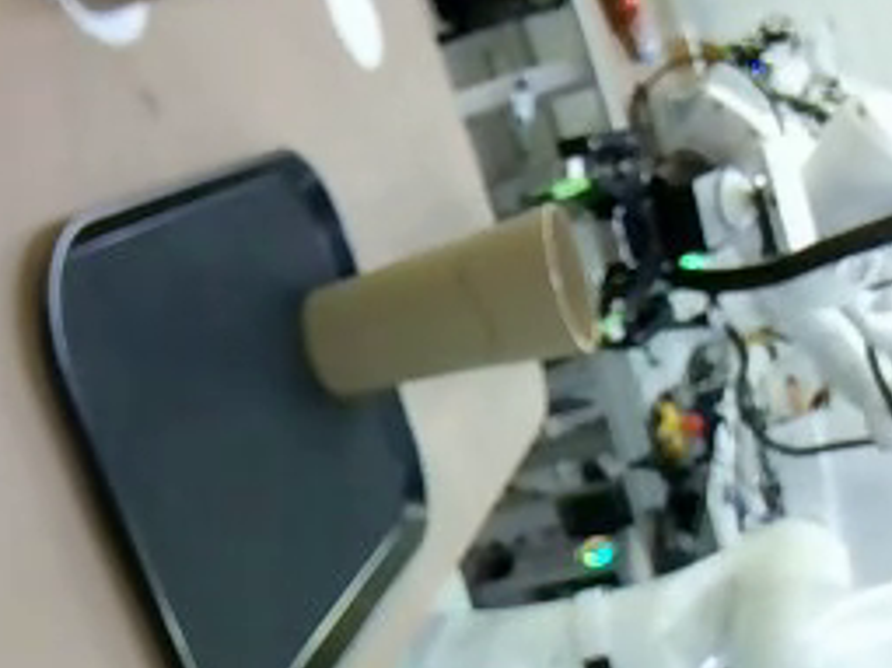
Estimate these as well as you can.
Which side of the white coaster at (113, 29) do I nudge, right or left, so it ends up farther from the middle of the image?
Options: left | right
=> right
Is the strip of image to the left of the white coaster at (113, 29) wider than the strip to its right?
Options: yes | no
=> no
